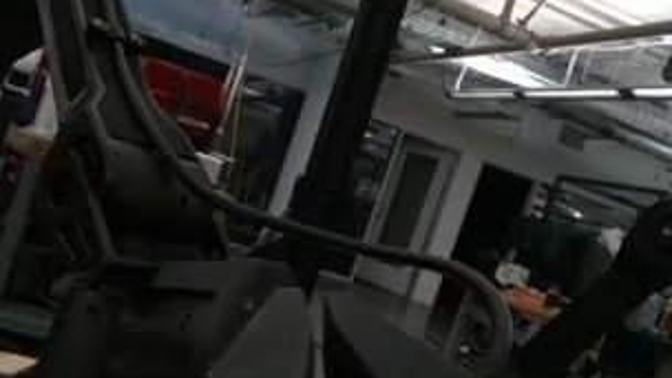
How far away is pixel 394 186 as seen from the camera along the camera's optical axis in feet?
17.692

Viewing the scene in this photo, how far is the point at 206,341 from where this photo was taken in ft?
0.850

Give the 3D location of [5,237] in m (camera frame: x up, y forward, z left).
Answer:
(-0.178, 2.488, 1.209)

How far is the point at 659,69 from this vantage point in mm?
5198

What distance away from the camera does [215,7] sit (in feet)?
16.927

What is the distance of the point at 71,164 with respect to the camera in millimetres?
322

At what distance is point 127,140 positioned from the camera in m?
0.341

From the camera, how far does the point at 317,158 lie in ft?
2.293

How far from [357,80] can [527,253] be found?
4737 mm

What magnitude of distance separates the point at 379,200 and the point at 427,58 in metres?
1.086

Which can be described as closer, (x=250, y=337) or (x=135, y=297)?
(x=250, y=337)

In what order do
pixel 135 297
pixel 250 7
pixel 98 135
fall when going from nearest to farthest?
pixel 135 297 < pixel 98 135 < pixel 250 7

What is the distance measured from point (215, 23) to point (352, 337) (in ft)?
17.358

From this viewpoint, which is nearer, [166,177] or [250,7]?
[166,177]

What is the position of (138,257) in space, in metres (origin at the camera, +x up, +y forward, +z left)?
(-0.030, 0.306, 0.087)

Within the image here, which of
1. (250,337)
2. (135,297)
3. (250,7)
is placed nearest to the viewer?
(250,337)

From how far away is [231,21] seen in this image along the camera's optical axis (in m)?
5.184

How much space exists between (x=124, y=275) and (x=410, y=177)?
5156mm

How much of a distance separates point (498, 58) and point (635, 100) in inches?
38.61

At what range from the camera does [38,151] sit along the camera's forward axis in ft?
7.556

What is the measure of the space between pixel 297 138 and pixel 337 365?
5112 mm

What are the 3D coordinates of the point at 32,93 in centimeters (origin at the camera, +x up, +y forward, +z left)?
(32.8, 236.8, 105.0)
